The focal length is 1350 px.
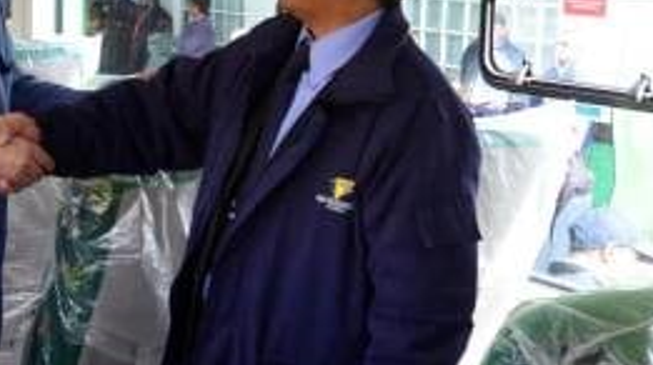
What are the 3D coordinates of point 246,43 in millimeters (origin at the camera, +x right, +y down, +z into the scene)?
(-142, -244, 2381)

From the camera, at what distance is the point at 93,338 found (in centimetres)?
283

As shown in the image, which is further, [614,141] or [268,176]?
[614,141]

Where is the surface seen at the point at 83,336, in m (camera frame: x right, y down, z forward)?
(-0.52, 0.33, 2.82)

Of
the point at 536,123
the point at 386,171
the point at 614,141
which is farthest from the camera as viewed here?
the point at 614,141

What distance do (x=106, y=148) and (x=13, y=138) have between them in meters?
0.27

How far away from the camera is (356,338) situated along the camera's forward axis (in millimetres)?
2153

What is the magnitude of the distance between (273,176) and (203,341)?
322 mm

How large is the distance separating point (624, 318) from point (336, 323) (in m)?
0.67

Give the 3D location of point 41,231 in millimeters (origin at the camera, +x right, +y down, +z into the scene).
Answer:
(-751, 128, 3499)

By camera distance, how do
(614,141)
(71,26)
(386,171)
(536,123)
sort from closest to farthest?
(386,171) < (536,123) < (614,141) < (71,26)

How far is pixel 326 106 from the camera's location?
7.02 ft

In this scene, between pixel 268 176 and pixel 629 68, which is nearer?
pixel 268 176

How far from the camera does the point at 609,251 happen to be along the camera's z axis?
391cm

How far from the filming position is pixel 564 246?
3.98 metres

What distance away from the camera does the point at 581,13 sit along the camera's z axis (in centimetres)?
376

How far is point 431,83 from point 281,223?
0.33 m

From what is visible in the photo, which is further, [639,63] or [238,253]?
[639,63]

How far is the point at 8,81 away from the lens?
2.66m

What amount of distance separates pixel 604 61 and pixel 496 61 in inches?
16.8

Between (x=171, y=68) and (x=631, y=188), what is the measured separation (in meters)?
1.73

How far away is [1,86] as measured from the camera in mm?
2560

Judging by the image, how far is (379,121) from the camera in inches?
83.0
